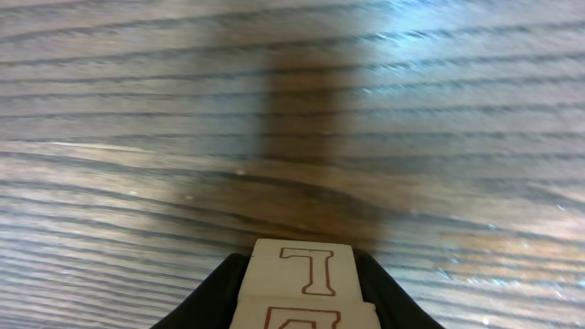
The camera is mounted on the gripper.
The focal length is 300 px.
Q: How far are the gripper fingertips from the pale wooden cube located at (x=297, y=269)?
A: ~1.3 centimetres
